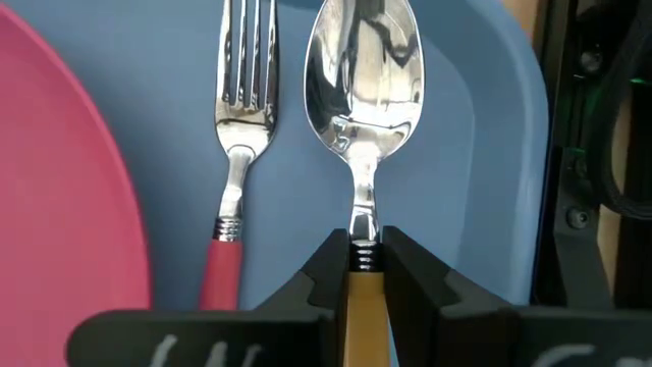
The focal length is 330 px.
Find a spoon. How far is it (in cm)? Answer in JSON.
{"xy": [363, 77], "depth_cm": 10.2}
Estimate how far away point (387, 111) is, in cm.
10.4
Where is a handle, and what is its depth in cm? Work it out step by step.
Location: (220, 280)
Edge pixels: (205, 273), (239, 277)
Span in pixels = √((239 - 205)² + (277 - 273)²) = 34 px
True span ≈ 1.3 cm
Distance = focal length · true span / span in pixels = 330 · 1.3 / 34 = 12.6 cm
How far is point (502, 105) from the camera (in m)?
0.135
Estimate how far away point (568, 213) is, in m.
0.125
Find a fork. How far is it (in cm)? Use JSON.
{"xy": [246, 115], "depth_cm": 13.3}
